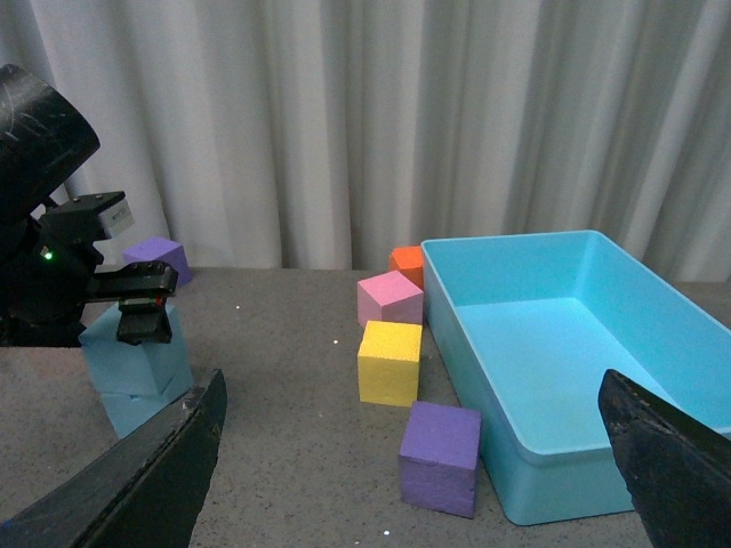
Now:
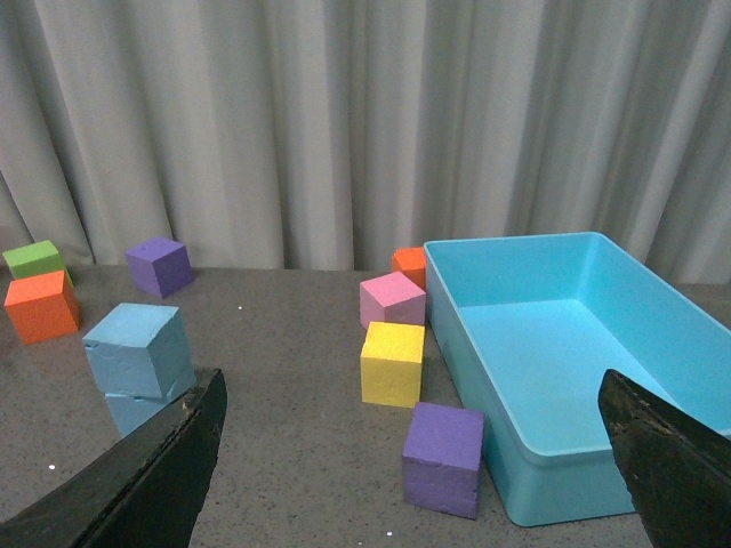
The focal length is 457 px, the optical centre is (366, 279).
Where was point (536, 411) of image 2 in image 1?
[534, 410]
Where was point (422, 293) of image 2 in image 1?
[419, 292]
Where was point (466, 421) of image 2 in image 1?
[463, 420]
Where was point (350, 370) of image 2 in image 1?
[347, 369]
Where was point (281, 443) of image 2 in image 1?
[278, 442]
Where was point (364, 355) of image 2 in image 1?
[362, 354]
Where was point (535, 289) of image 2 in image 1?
[533, 288]
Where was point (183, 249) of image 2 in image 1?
[180, 248]
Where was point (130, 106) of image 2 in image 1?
[127, 105]
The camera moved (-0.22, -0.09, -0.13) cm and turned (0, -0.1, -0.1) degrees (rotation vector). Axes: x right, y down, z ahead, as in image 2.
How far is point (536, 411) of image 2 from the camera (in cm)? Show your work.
Same point in image 1: (534, 410)
Lens distortion: small
Corrected for the turn = (534, 410) rotated by (0, 0.1, 0.1) degrees = (535, 410)
Disparity in x = 535 - 536 = -1 px, too small to triangulate
Depth ≈ 45.5 cm
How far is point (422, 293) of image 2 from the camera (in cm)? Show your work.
Same point in image 1: (419, 292)
Lens distortion: small
Corrected for the turn = (419, 292) rotated by (0, 0.1, 0.1) degrees = (420, 292)
Disparity in x = 420 - 422 = -2 px, too small to triangulate
Depth ≈ 53.5 cm
